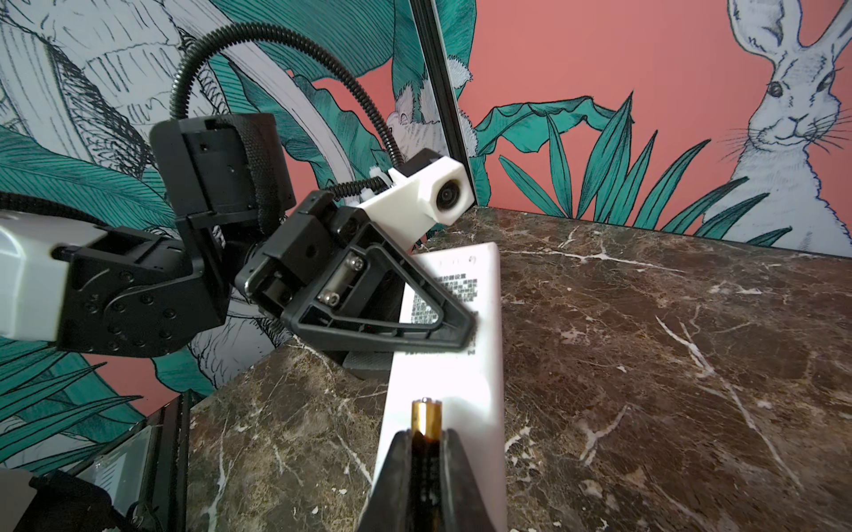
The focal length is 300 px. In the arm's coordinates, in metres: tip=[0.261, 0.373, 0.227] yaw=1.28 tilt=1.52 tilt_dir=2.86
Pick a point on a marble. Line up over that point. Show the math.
Marble: at (679, 362)
Where the gripper would land: (419, 446)
Offset right in the image ≈ 0.211 m
Offset up in the image ≈ 0.160 m
Image right, in the arm's axes = (cos(yaw), sin(yaw)) = (cos(1.28), sin(1.28)) = (0.287, 0.958)
Image up, in the arm's axes = (-sin(yaw), cos(yaw)) = (-0.958, 0.287)
Move = offset right · image right + offset up · image up = 0.211 · (0.287, 0.958) + 0.160 · (-0.958, 0.287) = (-0.093, 0.248) m
New position = tip + move = (0.261, 0.373) + (-0.093, 0.248) = (0.168, 0.621) m
Length of the move = √((-0.093)² + 0.248²) = 0.265 m
Lined up before the move (within 0.02 m)? 0.265 ≥ 0.02, so no
